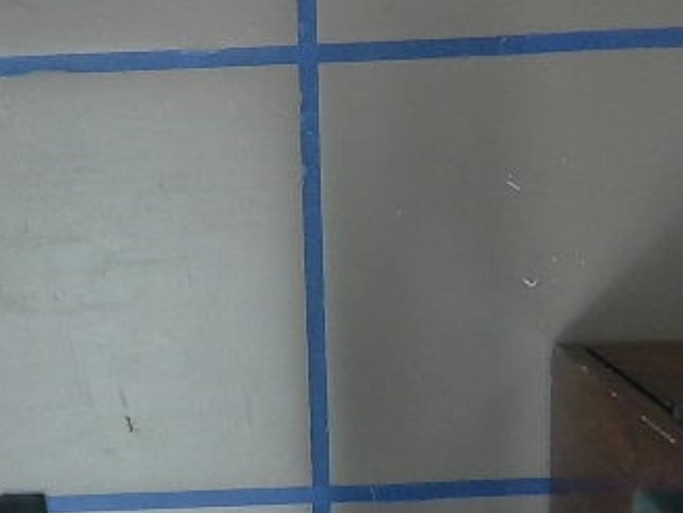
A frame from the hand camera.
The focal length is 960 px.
**Find the depth of pixel 52,292. Tell me briefly.**
Judging by eye, pixel 52,292 is 19.5 in from the camera.

**What distance is pixel 675,247 from the camera at? Tell me briefly.**
The photo places pixel 675,247 at a depth of 20.2 in.

**What's the distance from my viewpoint to pixel 485,197? Tell me briefly.**
The depth of pixel 485,197 is 19.8 in.

**In this photo, does pixel 636,164 lie less than 50 in from the point the shot was taken from?**
yes

